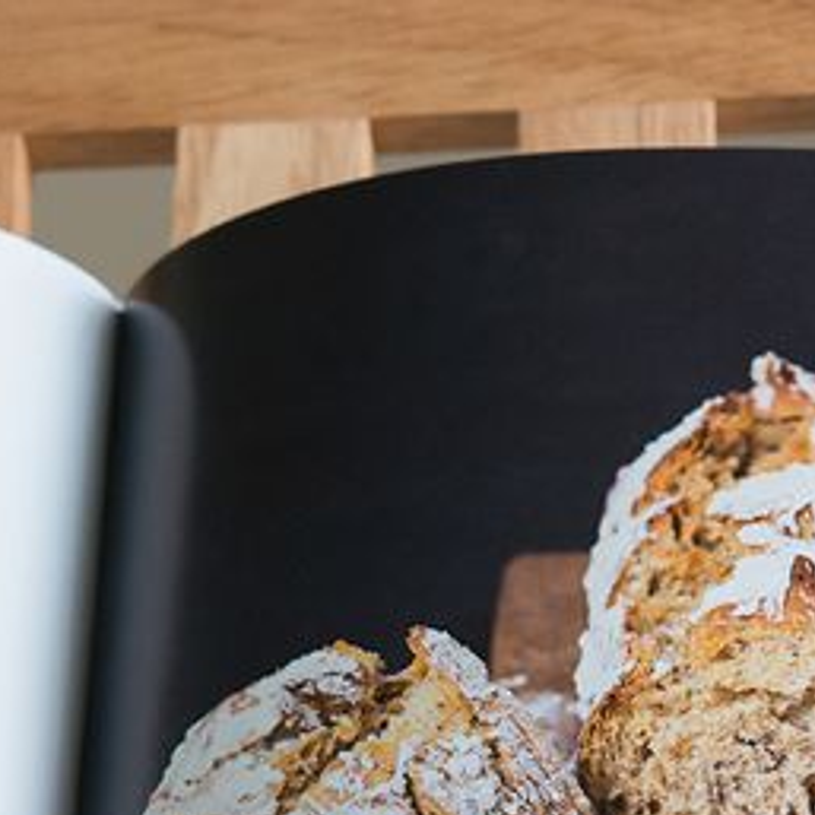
Query: So how far away from us is the vertical wooden slat located at (261, 166) in this picture (cm)?
Result: The vertical wooden slat located at (261, 166) sits about 80.1 cm away.
